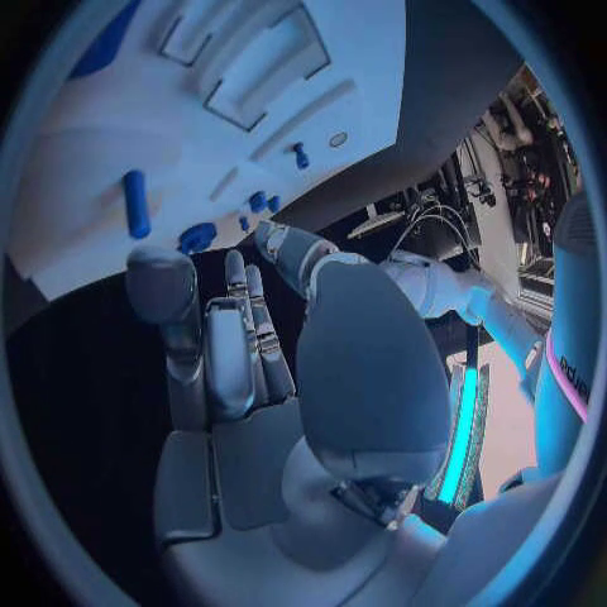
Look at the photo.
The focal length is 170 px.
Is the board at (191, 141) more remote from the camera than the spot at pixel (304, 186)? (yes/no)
No
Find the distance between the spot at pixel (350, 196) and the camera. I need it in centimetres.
41.5 centimetres
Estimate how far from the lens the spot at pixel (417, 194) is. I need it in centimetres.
94.0 centimetres
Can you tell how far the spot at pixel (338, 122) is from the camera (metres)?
0.131 metres
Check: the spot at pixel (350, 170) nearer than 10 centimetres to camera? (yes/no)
No
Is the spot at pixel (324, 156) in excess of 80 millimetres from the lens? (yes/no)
Yes
